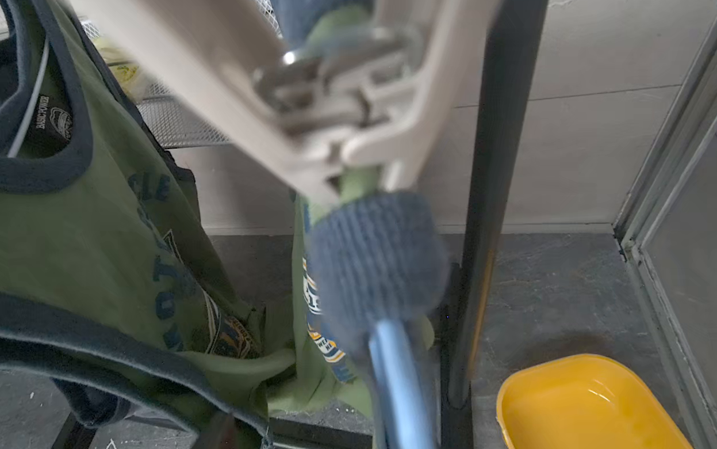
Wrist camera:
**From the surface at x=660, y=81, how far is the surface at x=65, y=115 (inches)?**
I'd say 25.3 inches.

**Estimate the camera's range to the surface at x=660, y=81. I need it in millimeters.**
Maybe 515 millimeters.

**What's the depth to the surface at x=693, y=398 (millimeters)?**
About 549 millimeters.

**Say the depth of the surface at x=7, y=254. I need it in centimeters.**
Looks like 16.2 centimeters.

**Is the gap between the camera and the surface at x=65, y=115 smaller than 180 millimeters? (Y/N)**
N

